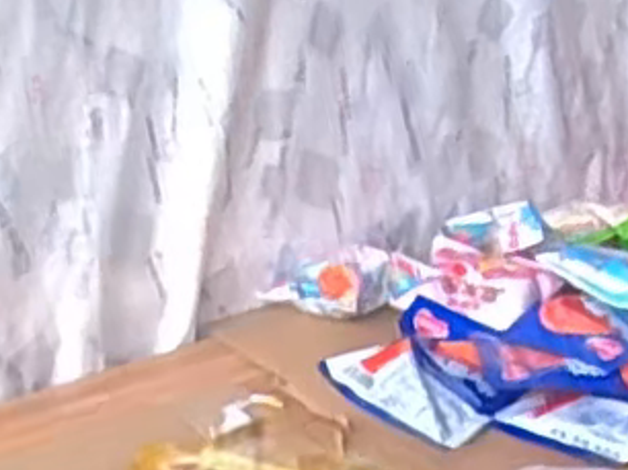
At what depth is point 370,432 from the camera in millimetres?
834

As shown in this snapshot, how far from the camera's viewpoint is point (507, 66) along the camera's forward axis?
1.135 meters

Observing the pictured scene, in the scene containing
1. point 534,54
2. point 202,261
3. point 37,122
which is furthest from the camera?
point 534,54

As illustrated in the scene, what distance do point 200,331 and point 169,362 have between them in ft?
0.193

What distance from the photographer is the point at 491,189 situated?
116.6 centimetres

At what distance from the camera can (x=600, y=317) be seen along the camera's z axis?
917 mm

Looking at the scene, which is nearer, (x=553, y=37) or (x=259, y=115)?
(x=259, y=115)

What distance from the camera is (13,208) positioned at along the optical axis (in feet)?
2.845

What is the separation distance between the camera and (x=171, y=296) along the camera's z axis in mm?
969

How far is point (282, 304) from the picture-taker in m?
1.041

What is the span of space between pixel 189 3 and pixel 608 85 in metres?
0.502

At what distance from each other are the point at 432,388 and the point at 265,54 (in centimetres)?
29.8

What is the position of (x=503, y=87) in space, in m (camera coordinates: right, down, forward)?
(0.177, -0.139, 1.142)

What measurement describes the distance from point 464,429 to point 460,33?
0.400 metres

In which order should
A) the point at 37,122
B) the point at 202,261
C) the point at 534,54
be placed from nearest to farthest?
the point at 37,122 < the point at 202,261 < the point at 534,54

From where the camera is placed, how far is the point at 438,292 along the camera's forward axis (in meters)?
0.991

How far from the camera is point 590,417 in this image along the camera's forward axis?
0.838 metres

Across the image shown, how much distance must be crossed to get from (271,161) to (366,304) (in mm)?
142

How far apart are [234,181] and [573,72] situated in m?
0.394

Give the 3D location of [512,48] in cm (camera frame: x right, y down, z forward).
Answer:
(18.3, -17.3, 112.7)

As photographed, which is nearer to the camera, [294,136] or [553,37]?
[294,136]

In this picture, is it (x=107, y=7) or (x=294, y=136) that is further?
(x=294, y=136)

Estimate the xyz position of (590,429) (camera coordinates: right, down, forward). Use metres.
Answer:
(0.186, 0.132, 0.827)
